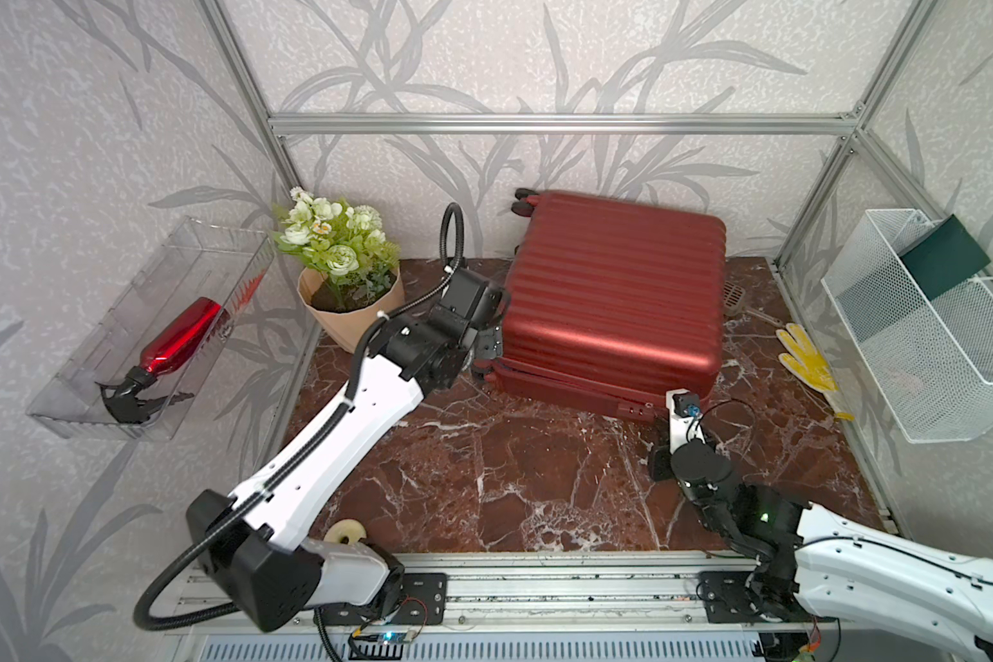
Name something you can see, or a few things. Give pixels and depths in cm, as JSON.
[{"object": "white flowers green plant", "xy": [358, 260], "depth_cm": 86.9}]
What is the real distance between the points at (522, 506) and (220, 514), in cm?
54.0
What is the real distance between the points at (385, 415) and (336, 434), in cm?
4.9
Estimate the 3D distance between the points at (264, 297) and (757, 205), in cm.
113.9
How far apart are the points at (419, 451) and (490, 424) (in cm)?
14.3
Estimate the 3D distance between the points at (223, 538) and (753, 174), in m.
1.14
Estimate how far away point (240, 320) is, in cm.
71.3
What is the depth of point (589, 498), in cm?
85.5
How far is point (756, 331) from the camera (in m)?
1.10
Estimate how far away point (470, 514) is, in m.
0.84
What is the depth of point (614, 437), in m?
0.93
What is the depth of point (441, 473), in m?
0.88
